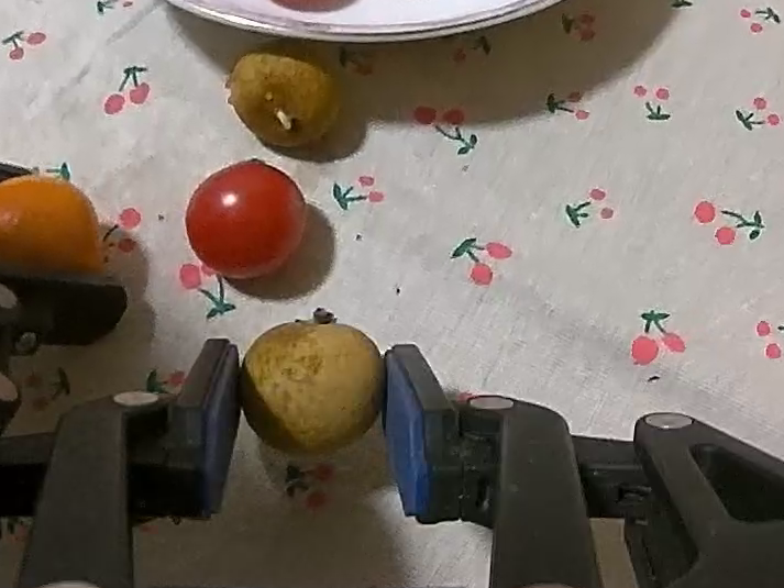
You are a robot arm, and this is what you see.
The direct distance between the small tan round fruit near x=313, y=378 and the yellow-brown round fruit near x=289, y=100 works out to 91 millimetres.
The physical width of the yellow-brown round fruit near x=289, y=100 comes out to 29 millimetres.
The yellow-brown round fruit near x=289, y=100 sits 210 millimetres from the camera.
